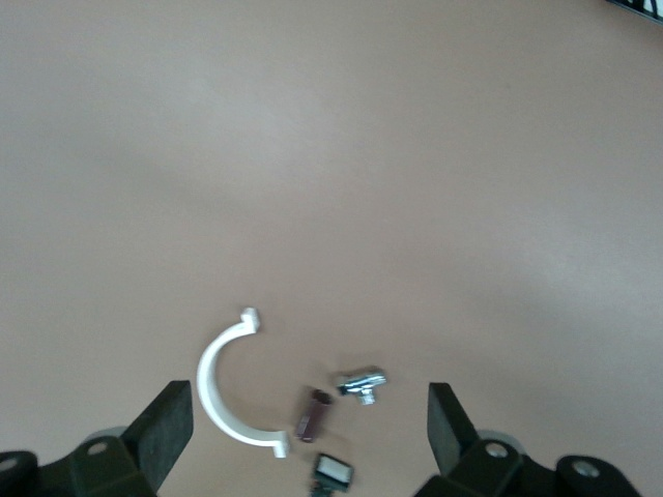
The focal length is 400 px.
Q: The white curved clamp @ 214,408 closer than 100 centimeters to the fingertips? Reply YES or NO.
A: YES
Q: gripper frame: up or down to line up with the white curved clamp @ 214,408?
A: down
